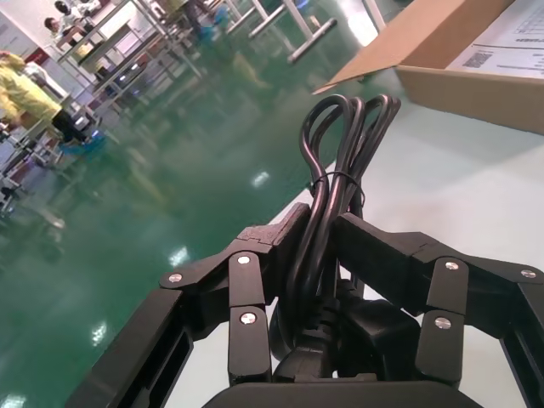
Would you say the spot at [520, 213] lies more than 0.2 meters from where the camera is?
yes
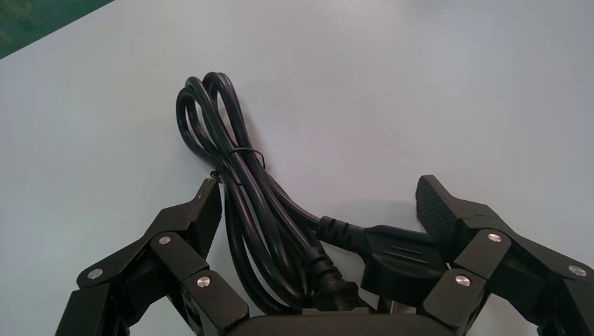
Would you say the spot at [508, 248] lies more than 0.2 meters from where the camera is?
no
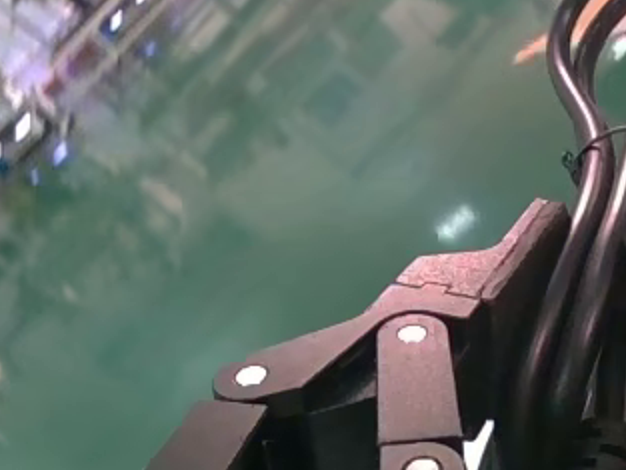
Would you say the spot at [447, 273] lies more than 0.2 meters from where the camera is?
no
